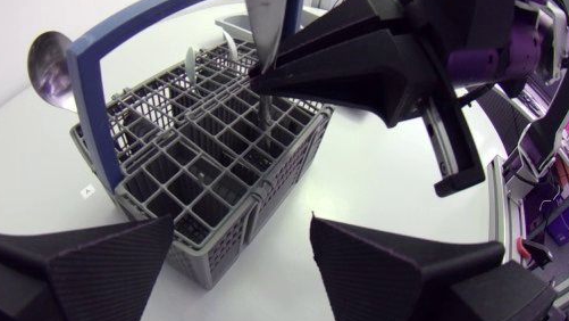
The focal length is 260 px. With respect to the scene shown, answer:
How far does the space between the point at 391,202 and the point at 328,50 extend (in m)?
0.264

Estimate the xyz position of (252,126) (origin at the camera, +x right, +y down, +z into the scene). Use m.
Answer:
(-0.023, -0.024, 0.185)

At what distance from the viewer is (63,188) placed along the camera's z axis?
0.750ft

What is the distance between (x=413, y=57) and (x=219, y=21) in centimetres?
47.9

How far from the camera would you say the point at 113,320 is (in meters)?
0.051

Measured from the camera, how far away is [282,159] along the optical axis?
17.2cm

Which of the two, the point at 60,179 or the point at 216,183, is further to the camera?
the point at 60,179

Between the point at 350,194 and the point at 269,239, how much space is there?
4.79 inches

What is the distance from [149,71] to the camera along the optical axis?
0.411 m

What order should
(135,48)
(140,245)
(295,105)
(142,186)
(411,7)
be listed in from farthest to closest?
(135,48) > (295,105) > (142,186) > (411,7) > (140,245)

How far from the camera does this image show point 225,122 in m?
0.193

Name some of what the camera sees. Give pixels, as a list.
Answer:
- knife (265,17)

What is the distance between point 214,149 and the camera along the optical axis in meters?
0.170

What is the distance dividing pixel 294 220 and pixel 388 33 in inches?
8.56

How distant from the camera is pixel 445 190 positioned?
10.7 cm

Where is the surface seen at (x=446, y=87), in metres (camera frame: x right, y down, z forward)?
(0.078, -0.033, 0.101)

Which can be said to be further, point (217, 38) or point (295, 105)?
point (217, 38)

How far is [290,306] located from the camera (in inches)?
8.51
